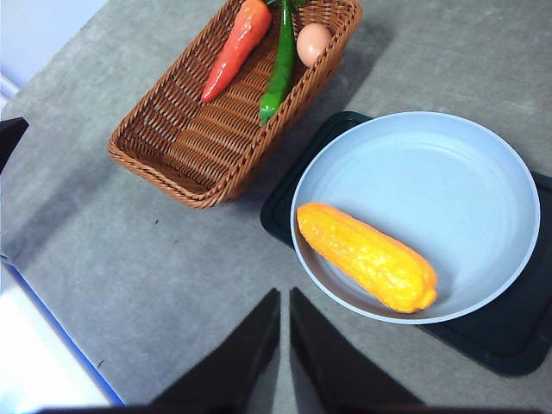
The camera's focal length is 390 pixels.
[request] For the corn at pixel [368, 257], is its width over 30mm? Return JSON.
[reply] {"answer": true}
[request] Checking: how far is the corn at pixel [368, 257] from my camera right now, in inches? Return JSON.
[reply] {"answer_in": 11.7}
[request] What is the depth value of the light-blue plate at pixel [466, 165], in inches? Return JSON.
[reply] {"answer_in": 13.8}
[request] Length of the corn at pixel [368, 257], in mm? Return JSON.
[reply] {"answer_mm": 137}
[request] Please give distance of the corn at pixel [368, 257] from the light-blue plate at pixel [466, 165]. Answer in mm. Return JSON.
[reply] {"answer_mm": 135}
